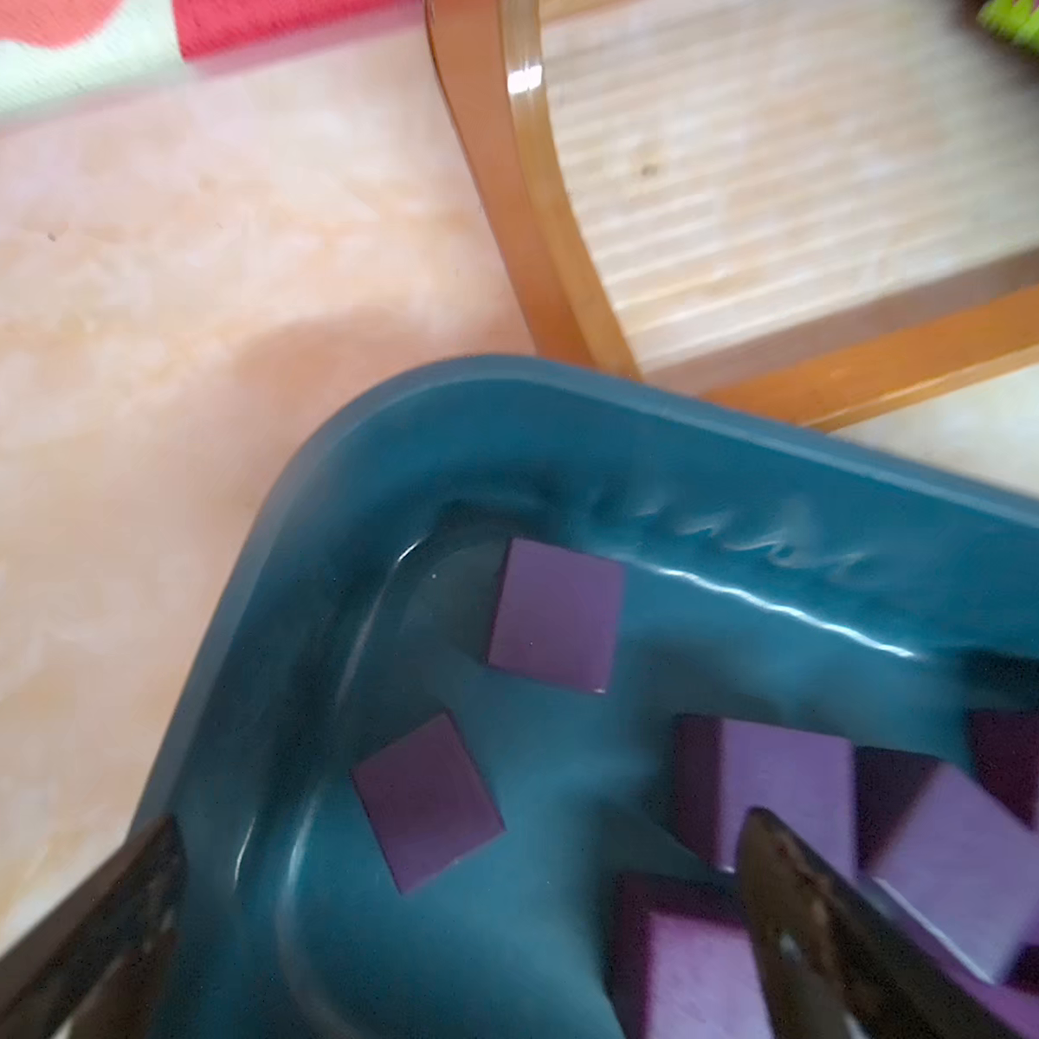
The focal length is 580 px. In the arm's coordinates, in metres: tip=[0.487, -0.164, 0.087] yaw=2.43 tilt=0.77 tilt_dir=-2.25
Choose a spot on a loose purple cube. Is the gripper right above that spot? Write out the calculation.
Loose purple cube: pixel (429, 799)
Spot straight below the gripper: (460, 791)
Gap right in the picture ≈ -0.008 m
Gap up in the picture ≈ -0.002 m
Picture right, in the arm's axes = (cos(yaw), sin(yaw)) = (cos(2.43), sin(2.43)) = (-0.757, 0.653)
Picture up, in the arm's axes = (-sin(yaw), cos(yaw)) = (-0.653, -0.757)
Move = gap right × picture right + gap up × picture up = -0.008 × (-0.757, 0.653) + (-0.002) × (-0.653, -0.757) = (0.007, -0.004) m
Target = tip + move = (0.487, -0.164) + (0.007, -0.004) = (0.494, -0.168) m
Length of the move = √(0.007² + (-0.004)²) = 0.008 m
Lined up (within 0.02 m)? 0.008 < 0.02, so yes
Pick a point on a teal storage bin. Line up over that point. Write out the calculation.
Teal storage bin: pixel (317, 559)
Spot straight below the gripper: (460, 791)
Gap right in the picture ≈ -0.032 m
Gap up in the picture ≈ 0.050 m
Picture right, in the arm's axes = (cos(yaw), sin(yaw)) = (cos(2.43), sin(2.43)) = (-0.757, 0.653)
Picture up, in the arm's axes = (-sin(yaw), cos(yaw)) = (-0.653, -0.757)
Move = gap right × picture right + gap up × picture up = -0.032 × (-0.757, 0.653) + 0.050 × (-0.653, -0.757) = (-0.008, -0.059) m
Target = tip + move = (0.487, -0.164) + (-0.008, -0.059) = (0.479, -0.223) m
Length of the move = √((-0.008)² + (-0.059)²) = 0.060 m
Lined up to begin with (within 0.02 m)? 0.060 ≥ 0.02, so no
